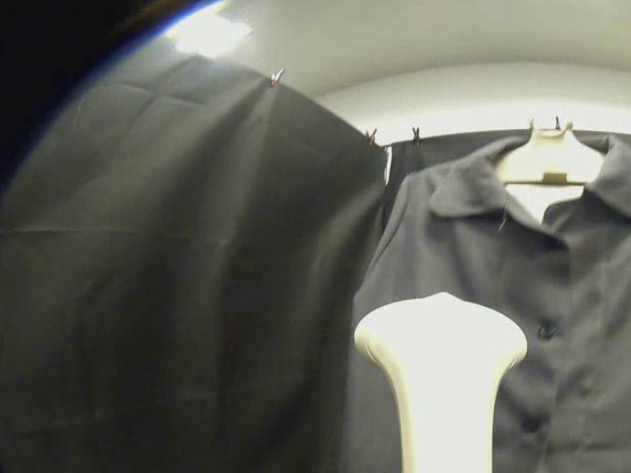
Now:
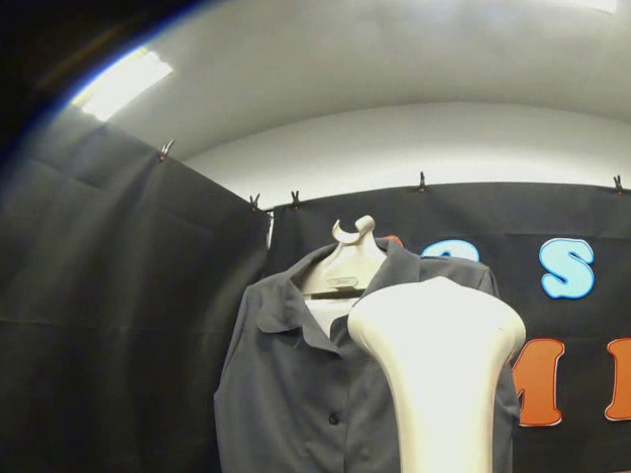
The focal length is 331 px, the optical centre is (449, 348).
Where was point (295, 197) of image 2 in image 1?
[416, 133]
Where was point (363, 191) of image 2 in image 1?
[490, 130]
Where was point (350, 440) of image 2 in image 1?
[570, 362]
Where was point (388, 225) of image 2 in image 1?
hidden
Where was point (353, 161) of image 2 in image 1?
[480, 103]
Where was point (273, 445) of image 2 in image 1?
hidden
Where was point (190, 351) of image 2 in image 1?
[298, 276]
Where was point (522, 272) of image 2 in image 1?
out of view
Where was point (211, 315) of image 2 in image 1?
[326, 240]
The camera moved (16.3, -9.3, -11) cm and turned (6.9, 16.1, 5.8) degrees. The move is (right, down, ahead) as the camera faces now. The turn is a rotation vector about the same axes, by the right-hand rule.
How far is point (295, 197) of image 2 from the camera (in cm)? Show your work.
Match in image 1: (416, 133)
Lens distortion: too large to triangulate
Depth ≈ 136.0 cm
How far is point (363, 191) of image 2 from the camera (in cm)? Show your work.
Match in image 1: (490, 130)
Lens distortion: too large to triangulate
Depth ≈ 132.8 cm
